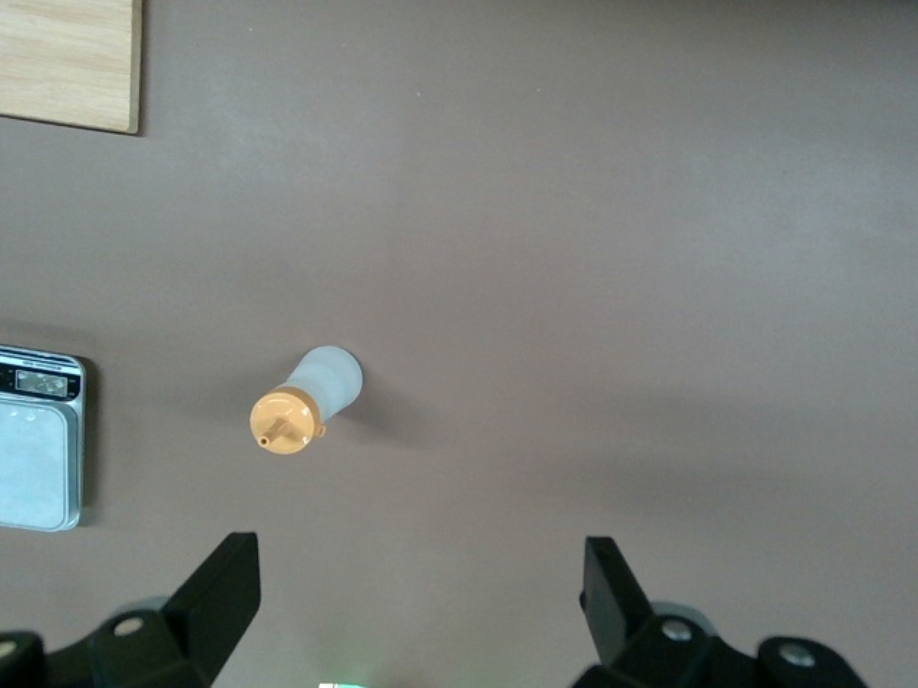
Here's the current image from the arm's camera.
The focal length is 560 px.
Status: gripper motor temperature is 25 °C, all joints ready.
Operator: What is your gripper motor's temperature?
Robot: The gripper motor is at 25 °C.
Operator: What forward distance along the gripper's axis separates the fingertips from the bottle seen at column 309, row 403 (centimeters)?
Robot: 28.7 cm ahead.
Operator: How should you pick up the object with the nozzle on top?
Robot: Grip it gently around the body, keeping it upright so that nothing spills or squirts out.
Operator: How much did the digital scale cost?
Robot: Can't tell from the photo.
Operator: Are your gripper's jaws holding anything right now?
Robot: No, they're empty.
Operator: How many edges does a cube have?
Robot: Twelve edges.
